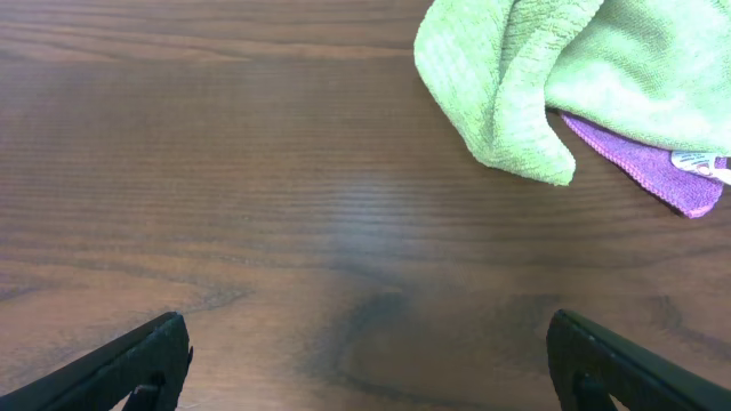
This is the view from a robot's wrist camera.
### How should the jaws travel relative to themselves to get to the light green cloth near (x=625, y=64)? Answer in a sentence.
The move is 0.160 m right, 0.056 m up and 0.169 m forward.

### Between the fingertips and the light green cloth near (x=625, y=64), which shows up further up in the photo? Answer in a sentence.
In the photo, the light green cloth near (x=625, y=64) appears further up.

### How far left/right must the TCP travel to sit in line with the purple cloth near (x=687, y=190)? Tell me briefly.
Around 0.186 m right.

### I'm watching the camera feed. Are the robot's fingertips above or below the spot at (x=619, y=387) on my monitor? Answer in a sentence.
The robot's fingertips appear above the spot at (x=619, y=387) in the picture.

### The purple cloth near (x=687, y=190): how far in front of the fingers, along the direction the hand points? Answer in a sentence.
It's 0.125 m.

